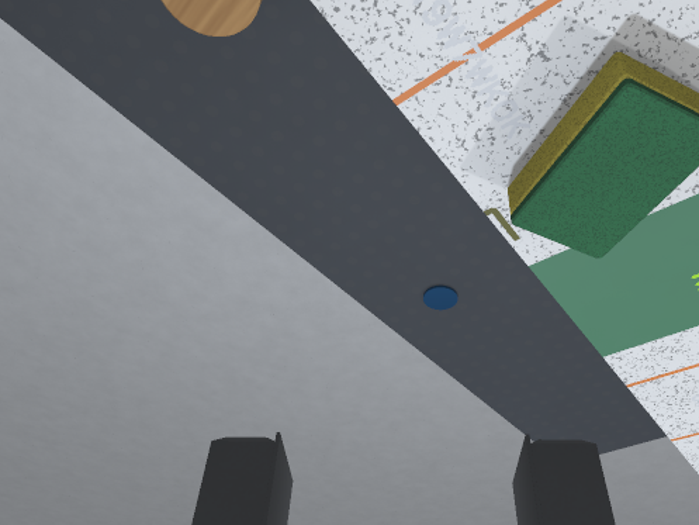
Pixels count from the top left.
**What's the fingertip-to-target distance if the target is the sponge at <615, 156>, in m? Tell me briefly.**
roughly 0.208 meters

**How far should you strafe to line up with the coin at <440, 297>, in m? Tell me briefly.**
Looks like 0.028 meters to the right.

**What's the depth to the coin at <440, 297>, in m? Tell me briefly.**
Somewhere near 0.398 meters.

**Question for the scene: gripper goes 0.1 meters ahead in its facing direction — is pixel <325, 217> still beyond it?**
Yes

